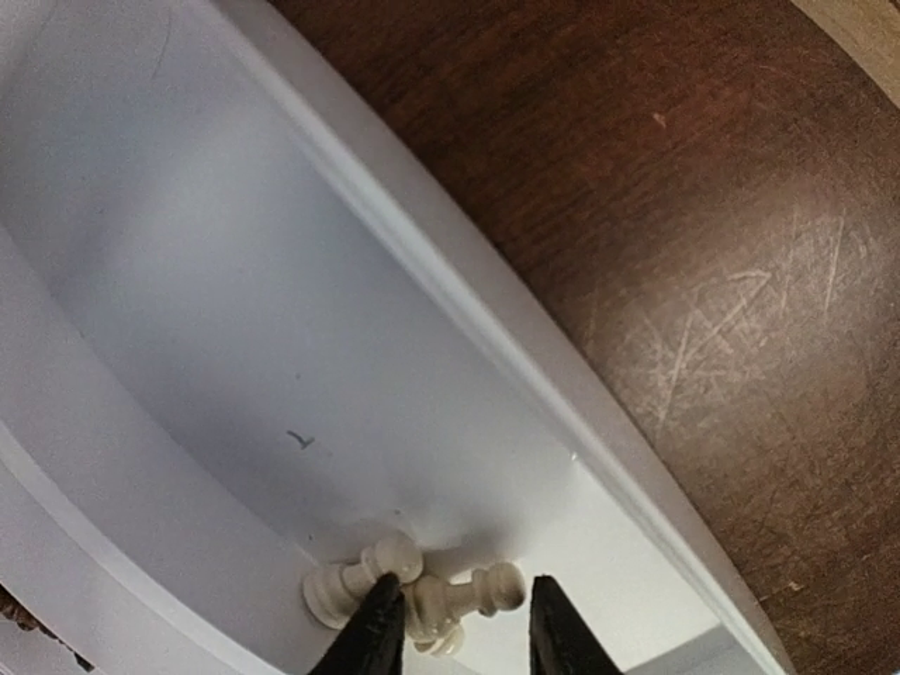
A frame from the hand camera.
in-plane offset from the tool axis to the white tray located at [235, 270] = 0.043 meters to the left / 0.067 meters up.
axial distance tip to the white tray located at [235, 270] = 0.015 meters.
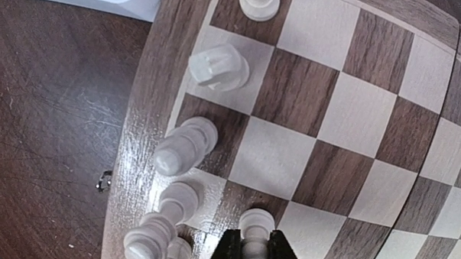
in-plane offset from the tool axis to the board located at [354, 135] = 0.045 meters to the right / 0.031 meters up.
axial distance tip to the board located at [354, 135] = 0.030 meters.
